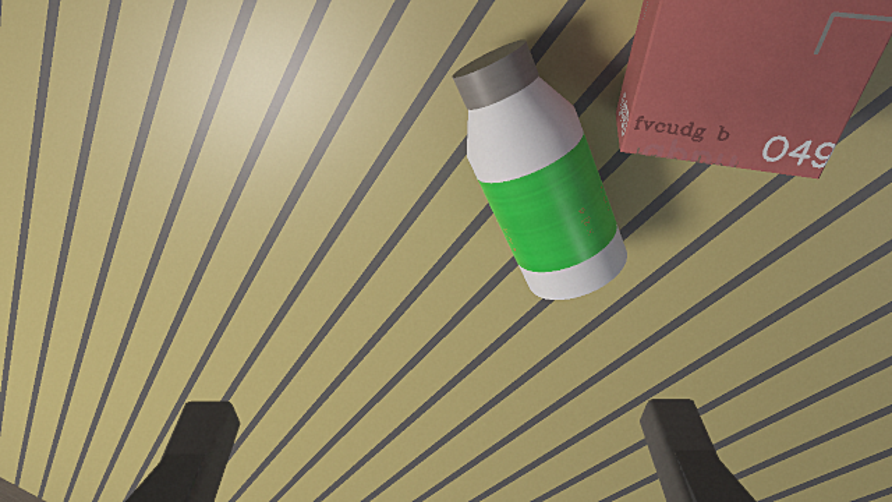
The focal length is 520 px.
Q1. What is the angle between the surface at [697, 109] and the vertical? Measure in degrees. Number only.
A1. 90

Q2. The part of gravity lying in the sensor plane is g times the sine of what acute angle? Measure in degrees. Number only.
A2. 36

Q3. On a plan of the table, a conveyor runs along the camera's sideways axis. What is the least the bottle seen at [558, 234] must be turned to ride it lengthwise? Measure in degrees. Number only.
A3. 64

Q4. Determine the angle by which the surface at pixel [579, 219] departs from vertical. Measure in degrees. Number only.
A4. 56

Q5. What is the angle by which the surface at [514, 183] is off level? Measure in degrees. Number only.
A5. 9

